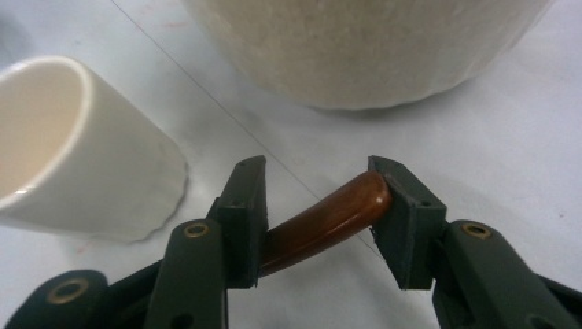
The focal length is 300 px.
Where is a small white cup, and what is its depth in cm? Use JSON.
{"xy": [94, 176], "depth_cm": 10.2}
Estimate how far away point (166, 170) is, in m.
0.137
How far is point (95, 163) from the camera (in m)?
0.101
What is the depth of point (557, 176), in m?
0.120
